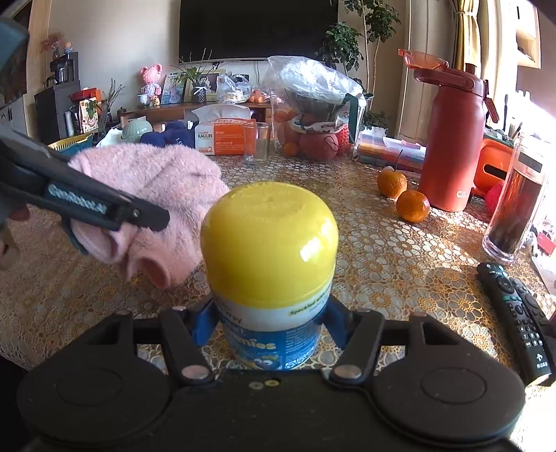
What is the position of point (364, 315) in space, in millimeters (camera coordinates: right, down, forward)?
(34, 29, 90)

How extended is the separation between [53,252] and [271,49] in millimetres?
1855

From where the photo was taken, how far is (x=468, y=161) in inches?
12.30

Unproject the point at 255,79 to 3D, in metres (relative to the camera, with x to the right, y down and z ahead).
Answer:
(-0.129, -1.201, 1.715)

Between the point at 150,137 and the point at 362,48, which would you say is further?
the point at 362,48

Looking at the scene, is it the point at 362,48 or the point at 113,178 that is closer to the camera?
the point at 113,178

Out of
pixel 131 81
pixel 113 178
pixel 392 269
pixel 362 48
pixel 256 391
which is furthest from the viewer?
pixel 131 81

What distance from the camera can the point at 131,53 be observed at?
160.7 cm

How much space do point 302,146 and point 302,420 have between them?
0.523 m

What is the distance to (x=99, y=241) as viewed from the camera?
0.437 ft

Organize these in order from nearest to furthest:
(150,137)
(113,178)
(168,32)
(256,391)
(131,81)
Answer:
(256,391) < (113,178) < (150,137) < (168,32) < (131,81)

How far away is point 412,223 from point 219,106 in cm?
43.9

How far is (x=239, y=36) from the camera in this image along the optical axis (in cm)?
144.3

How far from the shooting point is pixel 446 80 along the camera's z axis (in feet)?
0.884

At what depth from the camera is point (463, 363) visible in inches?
1.93

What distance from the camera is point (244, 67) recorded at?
5.441ft

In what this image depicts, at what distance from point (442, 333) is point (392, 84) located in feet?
6.262

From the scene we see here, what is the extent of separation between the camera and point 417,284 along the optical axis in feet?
0.732

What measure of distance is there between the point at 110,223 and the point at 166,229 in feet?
0.142

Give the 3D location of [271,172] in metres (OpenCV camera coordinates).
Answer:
(-0.002, -0.114, 0.450)

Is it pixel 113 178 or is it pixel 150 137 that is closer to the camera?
pixel 113 178

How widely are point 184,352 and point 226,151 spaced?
20.10 inches

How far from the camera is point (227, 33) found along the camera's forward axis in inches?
56.42
